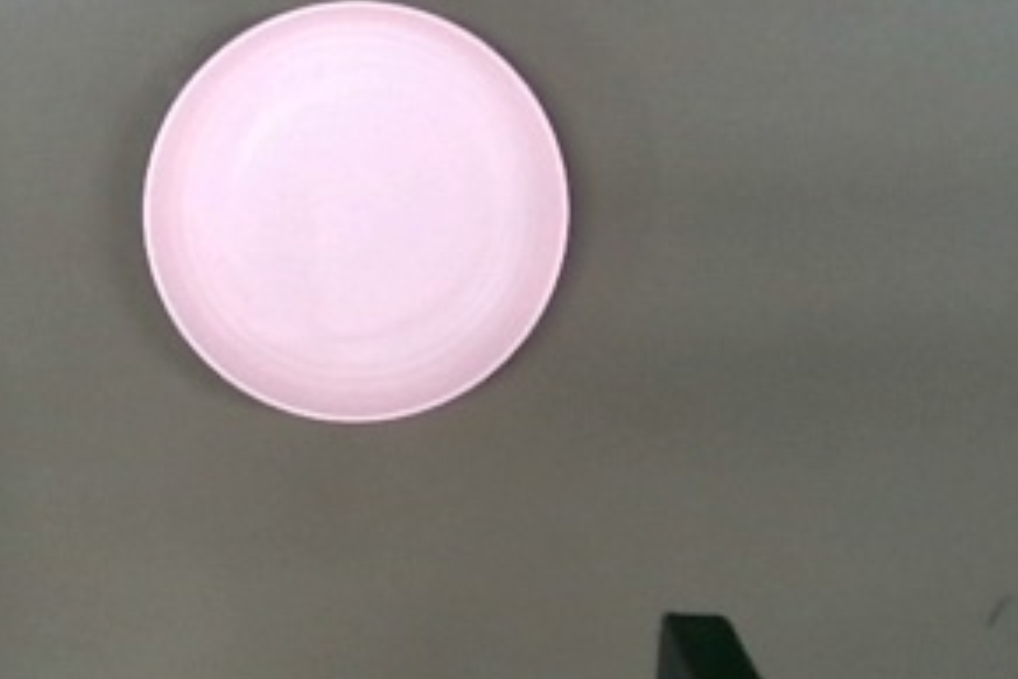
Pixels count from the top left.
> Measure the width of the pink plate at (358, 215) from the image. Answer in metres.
My estimate is 0.197 metres.
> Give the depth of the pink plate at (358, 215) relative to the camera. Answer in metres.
Its depth is about 0.652 metres.
